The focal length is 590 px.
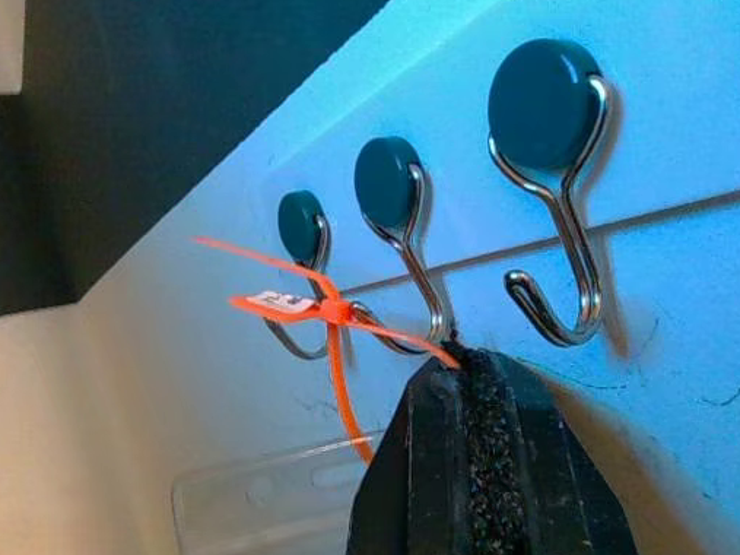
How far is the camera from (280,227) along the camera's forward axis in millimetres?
165

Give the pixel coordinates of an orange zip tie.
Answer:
(332, 338)

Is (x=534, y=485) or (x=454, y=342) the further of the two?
(x=454, y=342)

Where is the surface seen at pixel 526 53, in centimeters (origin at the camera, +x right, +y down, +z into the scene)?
(2.2, -3.2, 8.4)

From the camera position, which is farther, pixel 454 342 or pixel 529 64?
pixel 454 342

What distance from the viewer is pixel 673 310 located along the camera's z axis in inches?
3.22

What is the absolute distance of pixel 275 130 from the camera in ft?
0.540

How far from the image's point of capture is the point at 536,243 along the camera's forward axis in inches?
3.80

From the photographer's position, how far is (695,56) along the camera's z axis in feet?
0.229

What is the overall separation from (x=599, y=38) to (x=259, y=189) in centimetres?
11.9

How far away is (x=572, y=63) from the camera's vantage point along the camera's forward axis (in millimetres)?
79

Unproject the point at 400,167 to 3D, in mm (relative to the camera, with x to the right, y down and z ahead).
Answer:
(6, -21, 114)

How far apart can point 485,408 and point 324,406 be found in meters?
0.082

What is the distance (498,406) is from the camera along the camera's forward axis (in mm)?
81

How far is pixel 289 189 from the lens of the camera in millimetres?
163

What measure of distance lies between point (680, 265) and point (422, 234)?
5.2cm

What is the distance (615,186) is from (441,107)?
38 millimetres
